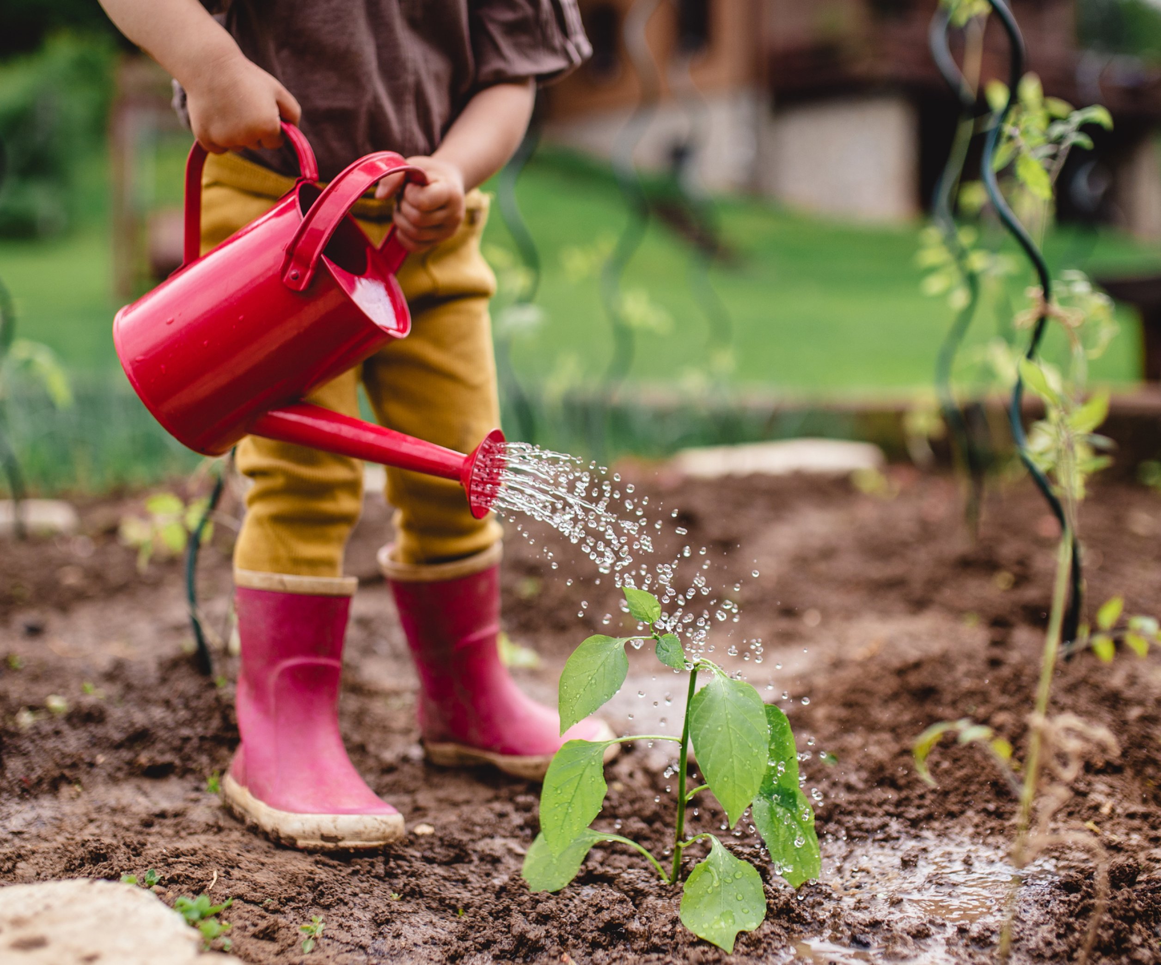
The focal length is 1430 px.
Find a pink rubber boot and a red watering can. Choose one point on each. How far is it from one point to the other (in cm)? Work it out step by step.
Pink rubber boot: at (298, 719), depth ≈ 102.2 cm
Red watering can: at (284, 326), depth ≈ 91.8 cm
Difference across the image ≈ 27.0 cm
Depth difference = 102.2 - 91.8 = 10.4 cm
Total distance = √(difference across the image² + depth difference²) = √(27.0² + 10.4²) = 28.9 cm
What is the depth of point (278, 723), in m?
1.02
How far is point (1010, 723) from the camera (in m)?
1.09
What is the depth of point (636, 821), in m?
1.02
